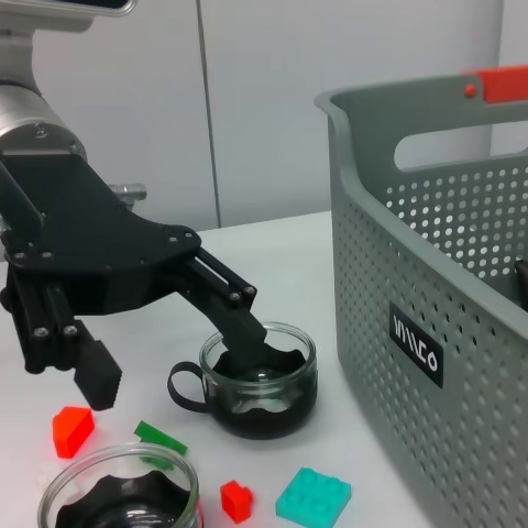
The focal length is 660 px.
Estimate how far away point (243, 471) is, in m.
0.400
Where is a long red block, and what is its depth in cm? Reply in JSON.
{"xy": [74, 424], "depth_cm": 42.3}
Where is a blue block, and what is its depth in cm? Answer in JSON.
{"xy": [312, 501], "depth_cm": 36.4}
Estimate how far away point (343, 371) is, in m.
0.485
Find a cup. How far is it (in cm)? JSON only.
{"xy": [262, 404], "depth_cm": 40.6}
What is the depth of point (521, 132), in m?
0.728
